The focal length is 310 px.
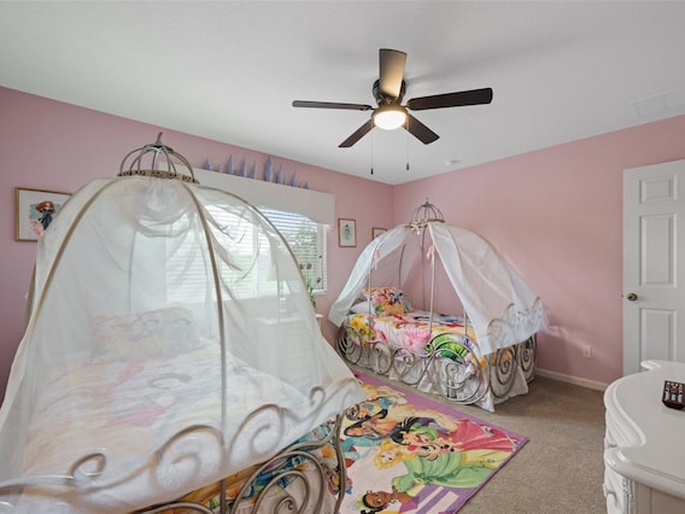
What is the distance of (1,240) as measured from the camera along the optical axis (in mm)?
2251

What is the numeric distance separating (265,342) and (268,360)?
0.07 meters

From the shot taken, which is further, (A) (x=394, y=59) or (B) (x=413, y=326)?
(B) (x=413, y=326)

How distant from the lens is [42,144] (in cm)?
238

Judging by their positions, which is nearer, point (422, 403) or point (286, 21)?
point (286, 21)

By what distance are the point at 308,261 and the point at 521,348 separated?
256 centimetres

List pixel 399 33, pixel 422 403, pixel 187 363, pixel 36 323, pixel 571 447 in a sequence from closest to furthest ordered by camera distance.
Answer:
pixel 36 323 < pixel 187 363 < pixel 399 33 < pixel 571 447 < pixel 422 403

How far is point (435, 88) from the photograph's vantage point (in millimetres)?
2192

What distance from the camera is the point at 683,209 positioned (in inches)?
97.1

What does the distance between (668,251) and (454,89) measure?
2371 mm

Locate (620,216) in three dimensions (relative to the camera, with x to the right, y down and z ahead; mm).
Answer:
(2674, -386, 2813)

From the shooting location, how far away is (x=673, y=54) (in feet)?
5.78

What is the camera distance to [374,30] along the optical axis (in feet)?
5.40

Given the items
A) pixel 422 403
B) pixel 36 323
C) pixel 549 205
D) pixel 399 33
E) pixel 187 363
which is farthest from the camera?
pixel 549 205

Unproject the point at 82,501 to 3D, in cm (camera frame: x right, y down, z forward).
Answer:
(-68, 64, 84)

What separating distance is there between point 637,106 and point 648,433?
2715 mm

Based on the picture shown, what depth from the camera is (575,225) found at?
3093 mm

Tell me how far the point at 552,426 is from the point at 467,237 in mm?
1701

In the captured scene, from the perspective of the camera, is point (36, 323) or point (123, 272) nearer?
point (36, 323)

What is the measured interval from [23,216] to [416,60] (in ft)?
9.64

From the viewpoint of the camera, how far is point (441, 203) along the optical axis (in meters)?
4.27

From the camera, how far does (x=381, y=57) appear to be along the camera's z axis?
1.56 m

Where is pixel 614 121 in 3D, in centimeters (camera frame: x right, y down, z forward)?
(244, -121, 263)
